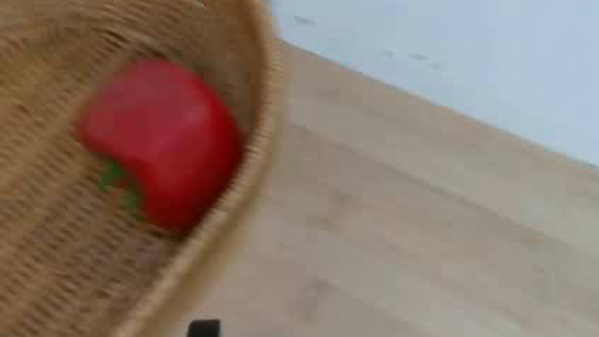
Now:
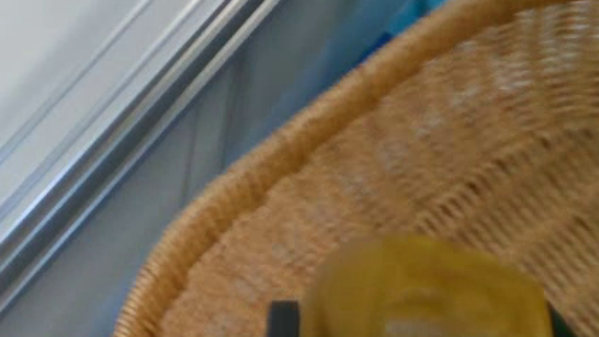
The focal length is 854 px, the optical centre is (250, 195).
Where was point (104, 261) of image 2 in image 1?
out of view
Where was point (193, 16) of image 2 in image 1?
out of view
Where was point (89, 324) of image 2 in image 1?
out of view
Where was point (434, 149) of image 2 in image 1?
out of view
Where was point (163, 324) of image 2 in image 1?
out of view
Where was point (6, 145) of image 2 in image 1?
out of view
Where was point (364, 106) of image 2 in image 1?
out of view
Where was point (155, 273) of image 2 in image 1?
out of view
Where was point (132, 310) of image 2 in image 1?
out of view
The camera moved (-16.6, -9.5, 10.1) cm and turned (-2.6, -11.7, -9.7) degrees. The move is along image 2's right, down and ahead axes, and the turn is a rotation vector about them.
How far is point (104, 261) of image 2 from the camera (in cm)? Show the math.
In image 1: out of view, so can't triangulate
Depth by eye ≈ 66.5 cm
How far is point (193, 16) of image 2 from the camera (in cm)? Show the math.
In image 1: out of view, so can't triangulate
Depth by eye ≈ 53.8 cm
